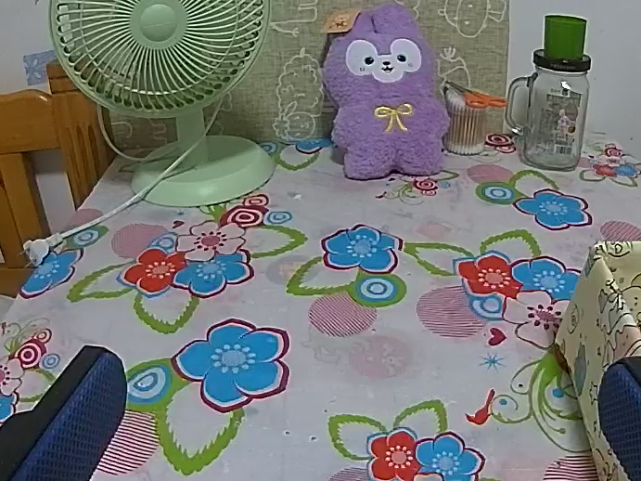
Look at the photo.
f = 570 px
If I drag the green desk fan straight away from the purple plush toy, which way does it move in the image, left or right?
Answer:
Left
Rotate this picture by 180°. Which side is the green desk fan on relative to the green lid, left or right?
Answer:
Right
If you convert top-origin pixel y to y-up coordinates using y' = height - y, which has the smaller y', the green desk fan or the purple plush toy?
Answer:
The purple plush toy
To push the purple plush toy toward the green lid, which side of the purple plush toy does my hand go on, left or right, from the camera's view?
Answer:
Left
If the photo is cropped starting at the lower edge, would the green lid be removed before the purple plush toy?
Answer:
No
